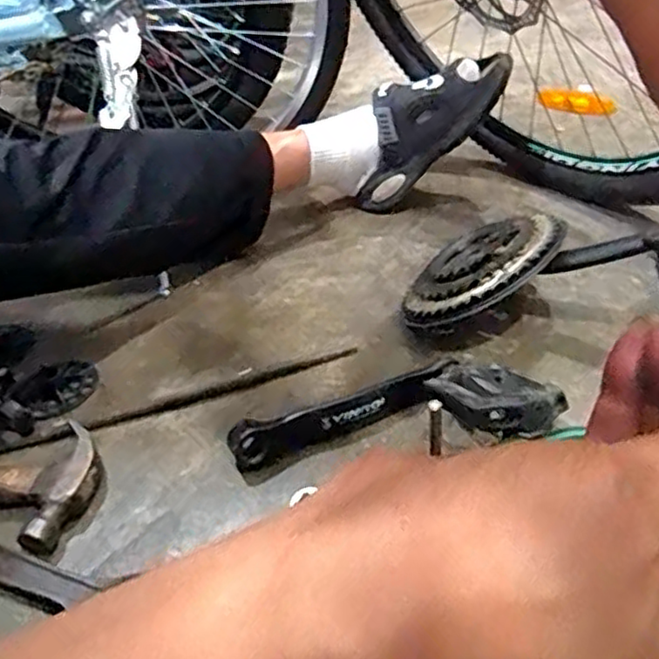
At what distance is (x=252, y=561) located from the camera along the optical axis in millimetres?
169

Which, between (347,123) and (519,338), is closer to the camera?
(519,338)

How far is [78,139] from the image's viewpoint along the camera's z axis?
2.063 feet

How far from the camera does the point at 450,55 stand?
2.826 feet

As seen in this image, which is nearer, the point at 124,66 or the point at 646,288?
the point at 646,288

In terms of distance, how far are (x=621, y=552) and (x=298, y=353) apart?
1.693 feet

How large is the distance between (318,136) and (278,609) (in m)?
0.689

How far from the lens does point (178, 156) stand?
0.694 meters

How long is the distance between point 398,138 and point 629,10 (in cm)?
64.2

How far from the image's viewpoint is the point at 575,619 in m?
0.150

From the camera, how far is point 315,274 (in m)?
0.763

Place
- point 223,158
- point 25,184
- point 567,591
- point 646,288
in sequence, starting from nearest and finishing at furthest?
point 567,591
point 25,184
point 646,288
point 223,158

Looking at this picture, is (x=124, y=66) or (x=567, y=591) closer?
(x=567, y=591)

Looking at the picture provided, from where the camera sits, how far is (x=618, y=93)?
0.652 m

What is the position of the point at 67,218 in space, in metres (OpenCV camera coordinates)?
(-0.230, -0.101, 0.620)

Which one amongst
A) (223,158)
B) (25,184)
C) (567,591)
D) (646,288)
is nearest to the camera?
(567,591)

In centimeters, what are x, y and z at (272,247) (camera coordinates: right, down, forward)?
(-6.8, -10.2, 83.3)

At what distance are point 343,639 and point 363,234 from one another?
689mm

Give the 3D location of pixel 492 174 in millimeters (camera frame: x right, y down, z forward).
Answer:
(225, -214, 896)

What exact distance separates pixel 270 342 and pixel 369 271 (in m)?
0.144

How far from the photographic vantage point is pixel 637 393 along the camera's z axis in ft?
0.684

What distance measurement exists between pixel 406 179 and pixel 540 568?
69.4 cm

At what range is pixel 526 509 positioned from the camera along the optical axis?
156mm
